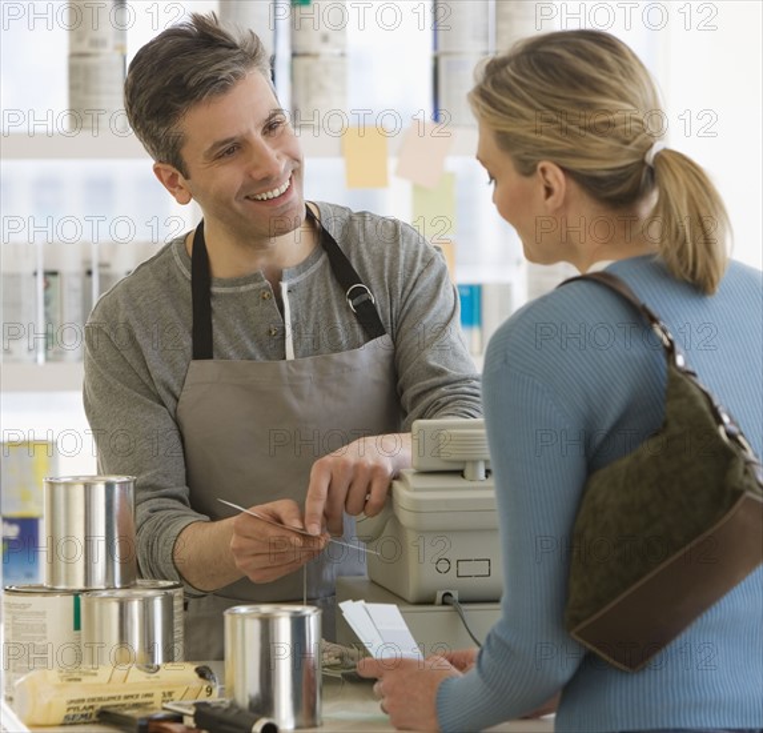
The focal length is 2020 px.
Measured point to point, the spot at pixel column 227, row 453 and the brown leather handbag located at column 662, row 520 are 85 centimeters apart.
From the lens, the metal paint can located at column 89, row 532 is about 200 centimeters away.
Measured from the camera, the spot at pixel column 227, row 453 sits behind the brown leather handbag located at column 662, row 520 by 75 centimeters.
Of the spot at pixel column 452, row 505 and the spot at pixel column 160, row 507, the lower depth value goes to the spot at pixel column 452, row 505.
Seen from the camera, the spot at pixel column 84, row 616 lies at a depth of 196 centimeters.
